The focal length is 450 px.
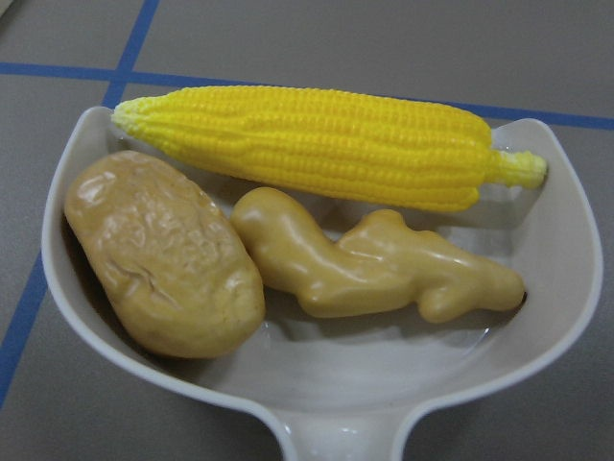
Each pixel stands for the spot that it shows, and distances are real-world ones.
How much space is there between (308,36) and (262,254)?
0.618 feet

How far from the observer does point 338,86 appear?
27.7cm

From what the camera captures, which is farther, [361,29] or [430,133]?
[361,29]

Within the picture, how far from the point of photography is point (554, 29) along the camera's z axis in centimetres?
31.7

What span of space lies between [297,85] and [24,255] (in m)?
0.176

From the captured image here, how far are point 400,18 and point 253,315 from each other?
0.832 ft

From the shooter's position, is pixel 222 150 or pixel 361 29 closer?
pixel 222 150

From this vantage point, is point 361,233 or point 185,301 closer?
point 185,301

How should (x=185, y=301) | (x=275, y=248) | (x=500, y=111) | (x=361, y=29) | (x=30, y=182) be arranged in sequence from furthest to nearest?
(x=361, y=29), (x=500, y=111), (x=30, y=182), (x=275, y=248), (x=185, y=301)

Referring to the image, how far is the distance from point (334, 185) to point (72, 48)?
0.679 feet

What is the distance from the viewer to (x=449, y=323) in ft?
0.655

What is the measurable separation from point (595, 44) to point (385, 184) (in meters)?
0.232

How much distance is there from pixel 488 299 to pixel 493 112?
0.142 m

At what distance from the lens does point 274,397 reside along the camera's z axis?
18.1cm

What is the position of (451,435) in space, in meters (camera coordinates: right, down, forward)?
(0.059, 0.082, 0.182)

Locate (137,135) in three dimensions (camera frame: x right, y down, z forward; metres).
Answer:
(-0.075, -0.043, 0.197)

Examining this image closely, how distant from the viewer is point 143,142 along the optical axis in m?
0.203

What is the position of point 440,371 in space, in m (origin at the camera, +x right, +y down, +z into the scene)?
(0.057, 0.059, 0.190)

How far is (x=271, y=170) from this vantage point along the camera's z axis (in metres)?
0.194

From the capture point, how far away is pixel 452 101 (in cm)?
27.6

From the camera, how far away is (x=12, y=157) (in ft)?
0.785

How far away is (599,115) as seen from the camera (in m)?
0.277

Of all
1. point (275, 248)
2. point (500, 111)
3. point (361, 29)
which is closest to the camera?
point (275, 248)
